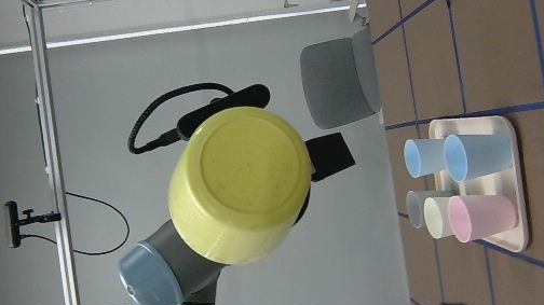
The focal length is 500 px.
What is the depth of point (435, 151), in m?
0.95
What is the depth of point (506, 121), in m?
0.78
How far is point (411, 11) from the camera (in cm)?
110.3
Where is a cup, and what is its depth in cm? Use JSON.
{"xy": [477, 217], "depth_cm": 78.3}
